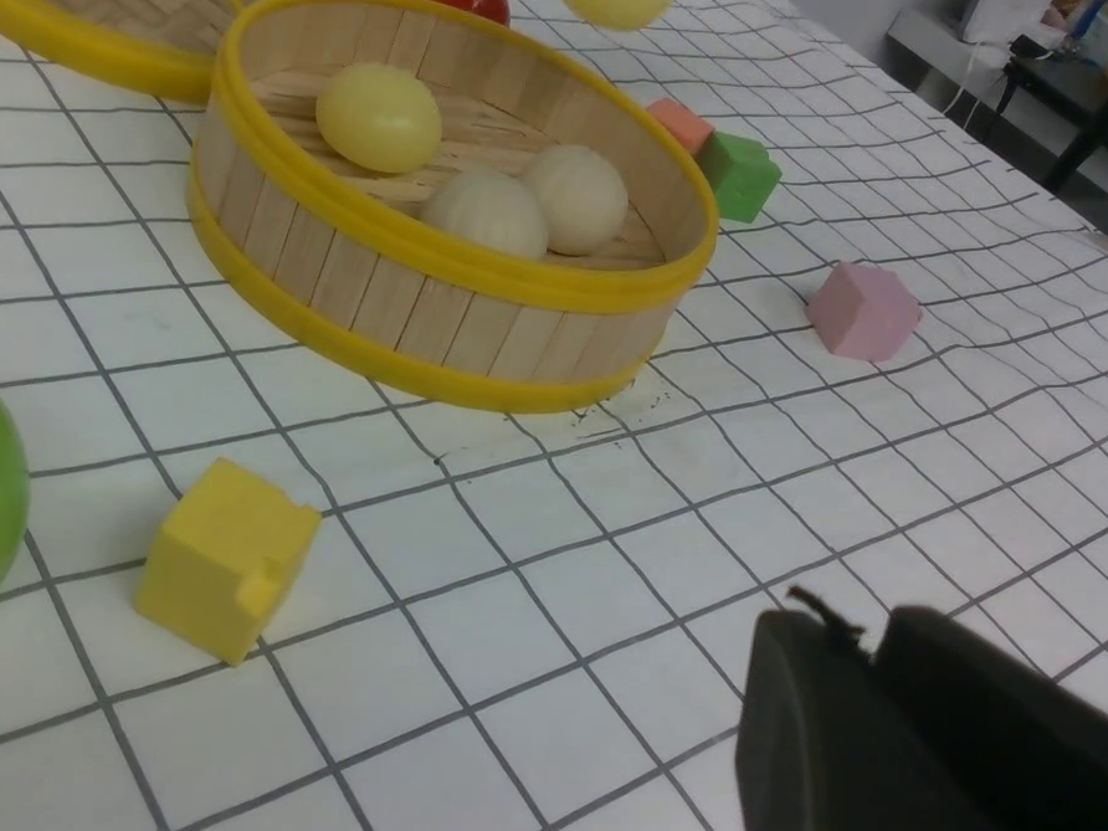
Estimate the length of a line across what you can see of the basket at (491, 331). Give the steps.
Actual span ≈ 19.5 cm
Edge pixels: (211, 96), (671, 312)
Span in the image = √((671 − 211)² + (312 − 96)²) = 508 px
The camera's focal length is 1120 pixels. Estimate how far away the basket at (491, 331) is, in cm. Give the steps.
Distance from the camera = focal length × actual span / span in the image = 1120 × 19.5 / 508 = 43.0 cm
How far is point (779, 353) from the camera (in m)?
0.540
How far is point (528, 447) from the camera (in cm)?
42.4
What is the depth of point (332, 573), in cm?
34.7
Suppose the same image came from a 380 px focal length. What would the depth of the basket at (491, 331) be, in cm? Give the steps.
Distance from the camera = focal length × actual span / span in the image = 380 × 19.5 / 508 = 14.6 cm
